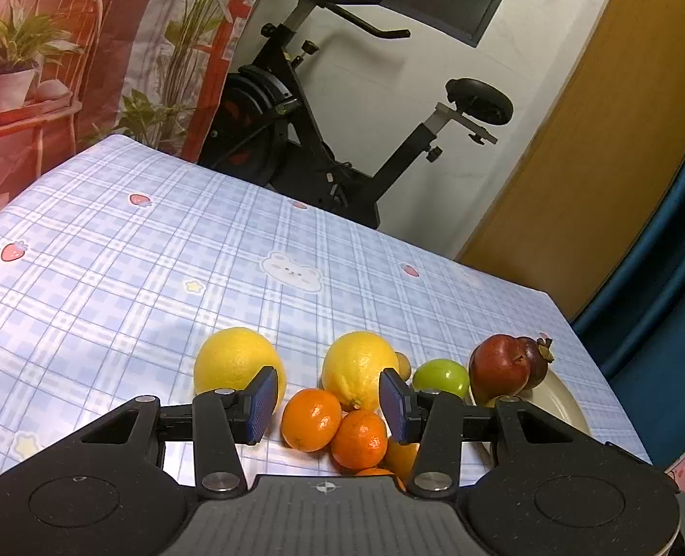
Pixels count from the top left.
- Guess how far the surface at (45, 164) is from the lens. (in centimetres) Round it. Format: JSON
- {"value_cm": 58}
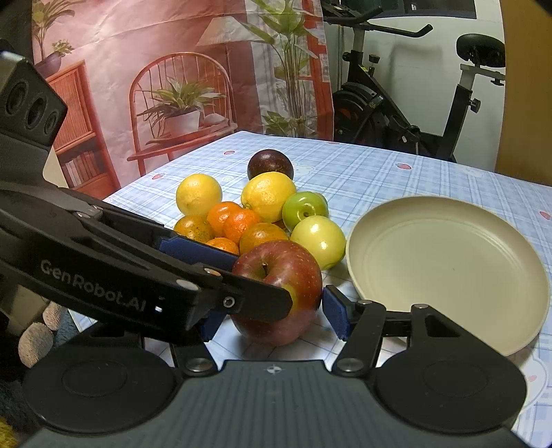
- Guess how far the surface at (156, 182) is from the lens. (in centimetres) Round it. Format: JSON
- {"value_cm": 45}
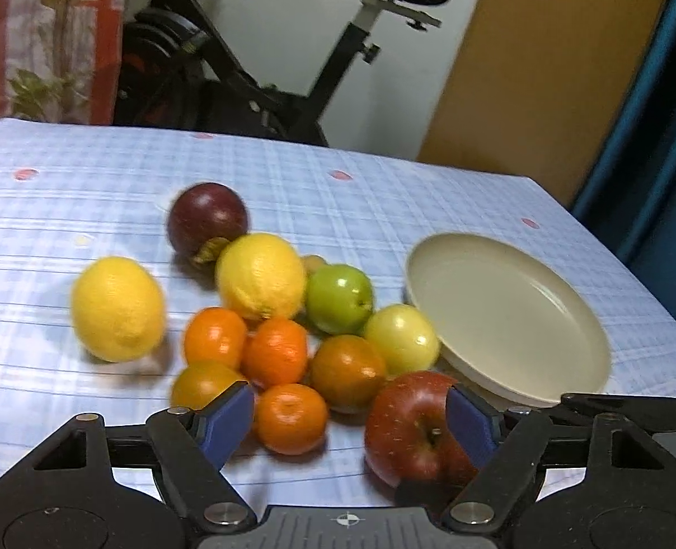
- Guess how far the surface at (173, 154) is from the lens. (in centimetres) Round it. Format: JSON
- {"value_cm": 42}
